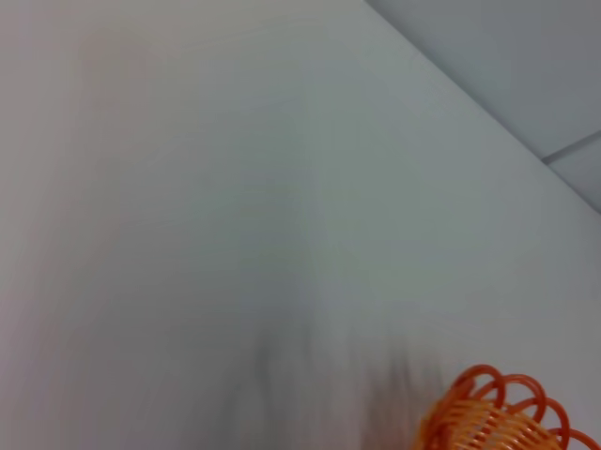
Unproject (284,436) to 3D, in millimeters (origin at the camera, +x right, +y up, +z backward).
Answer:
(-3, -70, -191)

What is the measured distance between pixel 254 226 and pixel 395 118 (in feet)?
0.559

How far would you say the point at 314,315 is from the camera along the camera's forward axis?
0.744 feet

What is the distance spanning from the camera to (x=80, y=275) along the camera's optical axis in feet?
0.541

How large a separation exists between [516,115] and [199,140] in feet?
1.199

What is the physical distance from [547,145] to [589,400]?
0.245m

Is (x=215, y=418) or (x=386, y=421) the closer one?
(x=215, y=418)

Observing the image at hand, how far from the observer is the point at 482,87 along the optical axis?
47.8cm

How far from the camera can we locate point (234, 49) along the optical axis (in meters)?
0.267

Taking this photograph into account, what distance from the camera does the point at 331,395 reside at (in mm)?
215

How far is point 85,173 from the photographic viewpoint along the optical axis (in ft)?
0.594

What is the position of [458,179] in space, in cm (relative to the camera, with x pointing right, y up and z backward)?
(11.1, 3.2, -38.7)

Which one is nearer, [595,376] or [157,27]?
[157,27]

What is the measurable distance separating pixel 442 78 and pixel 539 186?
0.141 meters

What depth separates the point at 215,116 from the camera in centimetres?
23.7

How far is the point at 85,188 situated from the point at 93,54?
56mm

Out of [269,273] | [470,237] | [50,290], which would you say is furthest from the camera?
[470,237]

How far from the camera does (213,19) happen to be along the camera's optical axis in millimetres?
265

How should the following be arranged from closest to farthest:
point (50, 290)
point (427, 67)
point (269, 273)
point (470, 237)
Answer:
point (50, 290) < point (269, 273) < point (470, 237) < point (427, 67)

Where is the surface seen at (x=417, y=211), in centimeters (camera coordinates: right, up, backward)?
(7.0, 0.9, -32.5)

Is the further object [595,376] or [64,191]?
[595,376]

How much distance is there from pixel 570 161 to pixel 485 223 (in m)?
0.224

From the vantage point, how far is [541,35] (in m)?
0.433
